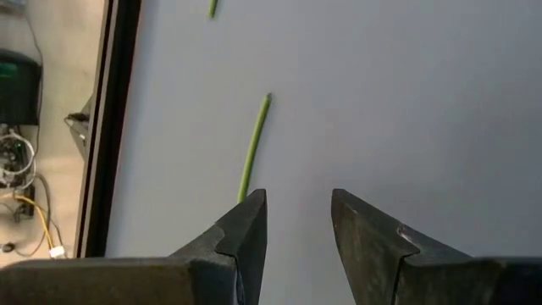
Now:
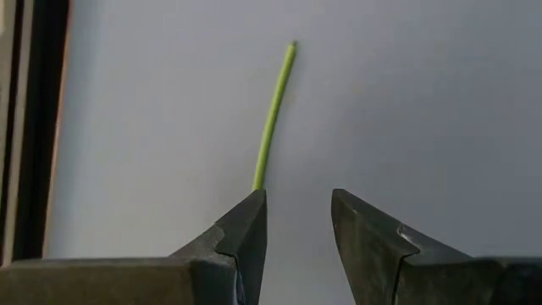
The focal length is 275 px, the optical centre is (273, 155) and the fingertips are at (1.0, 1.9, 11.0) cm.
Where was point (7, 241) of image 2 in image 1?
[84, 237]
